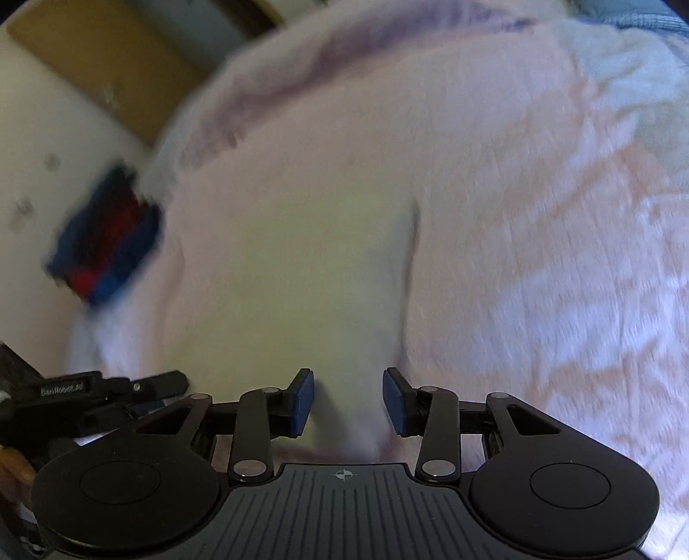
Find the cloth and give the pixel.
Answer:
(301,267)

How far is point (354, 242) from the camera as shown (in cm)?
29.4

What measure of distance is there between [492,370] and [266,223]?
1.031ft

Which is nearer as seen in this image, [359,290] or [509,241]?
[509,241]

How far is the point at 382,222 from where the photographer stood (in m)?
0.29

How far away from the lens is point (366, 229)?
0.29 meters

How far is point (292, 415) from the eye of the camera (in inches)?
3.73

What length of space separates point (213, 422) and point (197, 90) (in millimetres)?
2403

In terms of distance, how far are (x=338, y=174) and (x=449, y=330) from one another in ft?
0.78

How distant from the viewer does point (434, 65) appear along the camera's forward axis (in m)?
0.37

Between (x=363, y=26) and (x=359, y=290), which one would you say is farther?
(x=363, y=26)

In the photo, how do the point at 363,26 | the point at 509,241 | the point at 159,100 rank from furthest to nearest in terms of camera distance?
the point at 159,100, the point at 363,26, the point at 509,241

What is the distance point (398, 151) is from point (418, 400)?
0.30 meters

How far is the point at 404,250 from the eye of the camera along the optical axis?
0.27 meters

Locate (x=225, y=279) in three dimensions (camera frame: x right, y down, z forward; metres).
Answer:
(-0.149, -0.023, 0.375)

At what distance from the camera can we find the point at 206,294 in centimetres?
38.2

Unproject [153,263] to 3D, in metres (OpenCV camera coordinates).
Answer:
(-0.379, -0.069, 0.544)

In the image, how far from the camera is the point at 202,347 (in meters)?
0.33
